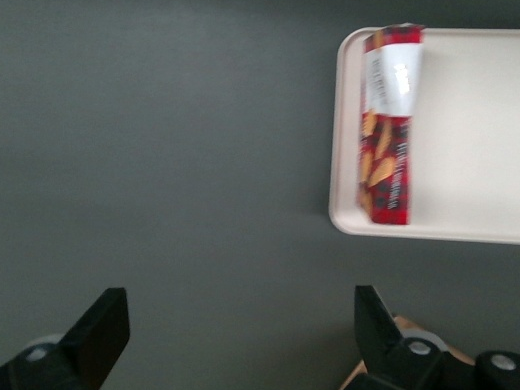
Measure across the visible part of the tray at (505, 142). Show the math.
True size ≈ 26.9 cm
Edge pixels: (456, 239), (460, 30)
Size in the image = √((460 - 456)² + (239 - 30)²) = 209 px
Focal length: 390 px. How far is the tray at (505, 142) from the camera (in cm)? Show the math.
Distance from the camera = focal length · true size / size in the image = 390 · 26.9 / 209 = 50.2 cm
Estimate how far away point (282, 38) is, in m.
0.502
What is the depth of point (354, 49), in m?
0.494
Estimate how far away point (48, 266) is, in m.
0.590
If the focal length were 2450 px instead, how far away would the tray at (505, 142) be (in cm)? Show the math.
Distance from the camera = focal length · true size / size in the image = 2450 · 26.9 / 209 = 315.3 cm
